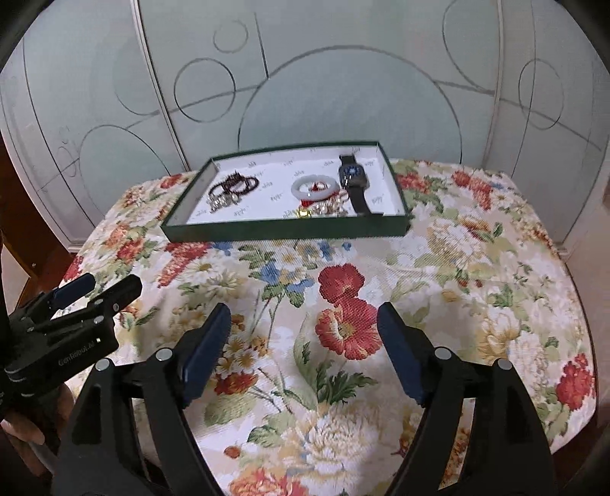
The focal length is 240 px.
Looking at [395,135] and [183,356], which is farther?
[395,135]

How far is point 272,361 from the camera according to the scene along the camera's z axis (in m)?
0.187

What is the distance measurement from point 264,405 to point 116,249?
1.233 feet

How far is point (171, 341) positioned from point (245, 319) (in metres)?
0.089

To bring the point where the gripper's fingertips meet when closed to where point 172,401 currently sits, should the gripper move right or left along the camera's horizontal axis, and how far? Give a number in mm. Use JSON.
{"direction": "left", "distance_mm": 40}

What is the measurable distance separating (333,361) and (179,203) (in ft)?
1.035

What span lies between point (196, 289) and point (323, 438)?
0.206 metres

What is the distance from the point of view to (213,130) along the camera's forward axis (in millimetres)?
439

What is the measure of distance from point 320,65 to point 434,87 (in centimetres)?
21.3

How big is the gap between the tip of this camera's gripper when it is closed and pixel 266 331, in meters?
0.097

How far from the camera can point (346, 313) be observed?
0.693ft

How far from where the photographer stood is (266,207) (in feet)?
1.095

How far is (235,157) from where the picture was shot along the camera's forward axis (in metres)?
0.419

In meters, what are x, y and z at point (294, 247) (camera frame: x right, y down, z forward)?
(-0.012, 0.001, 0.276)

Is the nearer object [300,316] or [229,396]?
[229,396]

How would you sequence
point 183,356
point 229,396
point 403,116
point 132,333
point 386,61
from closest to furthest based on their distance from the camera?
point 183,356 → point 229,396 → point 132,333 → point 386,61 → point 403,116

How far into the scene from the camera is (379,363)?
0.570 ft

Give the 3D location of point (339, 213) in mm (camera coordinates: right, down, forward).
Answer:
(46, -43, 303)

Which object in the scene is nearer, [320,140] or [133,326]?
[133,326]

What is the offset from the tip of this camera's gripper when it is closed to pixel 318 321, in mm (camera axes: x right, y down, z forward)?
(12, 33, 80)

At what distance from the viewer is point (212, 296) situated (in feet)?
0.795

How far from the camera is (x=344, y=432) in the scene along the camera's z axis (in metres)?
0.138

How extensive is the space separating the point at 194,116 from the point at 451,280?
1.794 feet

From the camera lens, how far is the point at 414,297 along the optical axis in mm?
211

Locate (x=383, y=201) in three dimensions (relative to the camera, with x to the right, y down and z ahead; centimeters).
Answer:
(11.0, -6.3, 31.1)

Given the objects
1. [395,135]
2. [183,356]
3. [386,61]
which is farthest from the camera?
[395,135]

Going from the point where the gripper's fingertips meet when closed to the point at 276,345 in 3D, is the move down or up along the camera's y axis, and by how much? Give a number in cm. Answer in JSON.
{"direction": "down", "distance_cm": 5.3}
